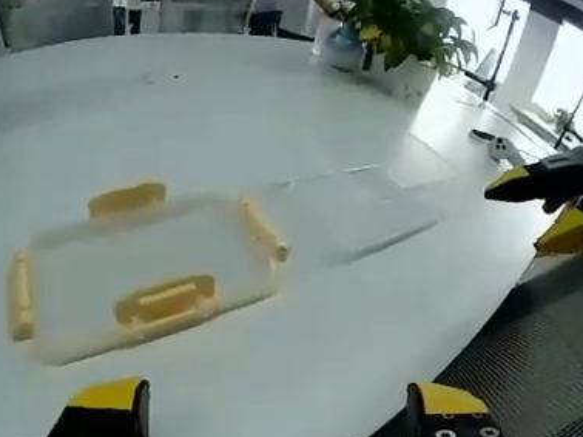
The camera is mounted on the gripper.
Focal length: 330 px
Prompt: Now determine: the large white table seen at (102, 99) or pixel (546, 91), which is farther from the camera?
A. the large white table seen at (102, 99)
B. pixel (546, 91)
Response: B

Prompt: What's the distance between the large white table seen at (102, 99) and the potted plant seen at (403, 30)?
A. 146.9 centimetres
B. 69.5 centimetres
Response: B

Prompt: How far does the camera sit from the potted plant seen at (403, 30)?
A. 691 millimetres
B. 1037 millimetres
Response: A

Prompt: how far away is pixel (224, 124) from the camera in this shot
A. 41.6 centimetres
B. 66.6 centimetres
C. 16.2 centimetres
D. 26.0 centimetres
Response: A

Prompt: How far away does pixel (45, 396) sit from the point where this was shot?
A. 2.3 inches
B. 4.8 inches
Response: B

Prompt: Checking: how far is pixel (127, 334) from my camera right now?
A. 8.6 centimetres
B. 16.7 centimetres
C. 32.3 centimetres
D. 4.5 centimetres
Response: B

